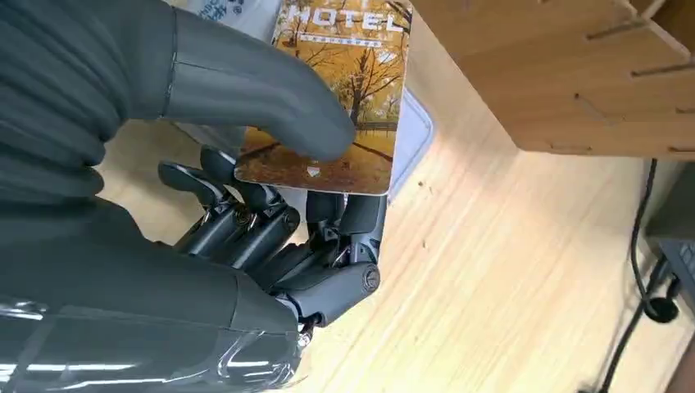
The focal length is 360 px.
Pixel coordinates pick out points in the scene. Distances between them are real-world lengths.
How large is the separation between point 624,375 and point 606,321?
8.1 centimetres

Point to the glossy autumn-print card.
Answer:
(343, 99)

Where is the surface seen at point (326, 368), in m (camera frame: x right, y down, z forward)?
(-0.013, 0.100, 0.208)

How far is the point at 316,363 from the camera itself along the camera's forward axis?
20.4 centimetres

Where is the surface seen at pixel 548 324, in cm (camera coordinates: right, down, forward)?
(17.3, 10.9, 30.4)

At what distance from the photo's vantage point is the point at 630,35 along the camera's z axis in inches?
5.43

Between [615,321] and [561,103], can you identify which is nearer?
[561,103]

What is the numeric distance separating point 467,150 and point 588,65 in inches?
3.22

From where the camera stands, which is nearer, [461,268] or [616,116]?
[616,116]

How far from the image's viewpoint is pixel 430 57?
0.207 meters

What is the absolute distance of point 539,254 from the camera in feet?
0.925

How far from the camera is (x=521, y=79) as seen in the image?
194 millimetres

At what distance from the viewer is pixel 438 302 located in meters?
0.240

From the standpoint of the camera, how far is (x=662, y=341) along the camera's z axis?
1.291ft

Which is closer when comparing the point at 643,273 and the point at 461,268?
the point at 461,268

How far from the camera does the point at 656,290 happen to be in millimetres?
353

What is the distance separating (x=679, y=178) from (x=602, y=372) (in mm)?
207

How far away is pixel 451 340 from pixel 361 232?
0.168m
